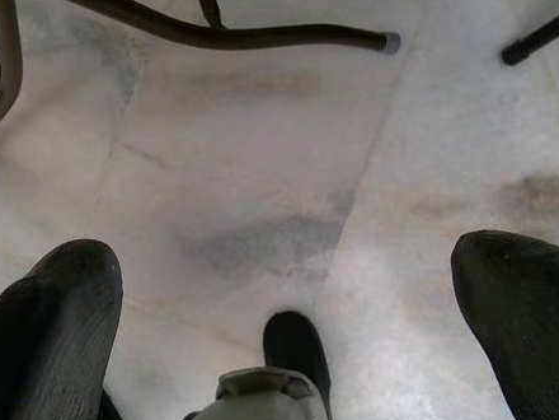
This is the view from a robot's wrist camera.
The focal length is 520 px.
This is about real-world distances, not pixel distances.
> Distance between the spot at column 374, row 365 and the spot at column 249, row 360 please
A rough figure will do. Tell me briefly.
Straight line: 149 mm.
> Distance between the spot at column 41, row 200 and the spot at column 231, row 253 please
A rough figure will do. Tell me briefly.
Straight line: 273 mm.
> Distance between the spot at column 499, row 31 and the spot at column 532, row 279 please
A rough figure will do. Tell me briefly.
Straight line: 660 mm.
> Depth of the spot at column 374, row 365 from the viewer? A rough figure will do. Tell me briefly.
Approximately 613 mm.
> What's the depth of the spot at column 249, row 360 in this frame? A rough figure will do. Tell me briefly.
620 mm.
> Need depth of the spot at column 499, row 31 from the camera. A rough figure will do. Tell me briefly.
656 mm, roughly.
> Camera distance of the spot at column 231, row 253? A rough figure will do. Answer in a sentence.
I'd estimate 640 mm.
> What's the range from the camera to the spot at column 532, row 279? A rough figure will do. Tell me briefly.
Maybe 80 mm.
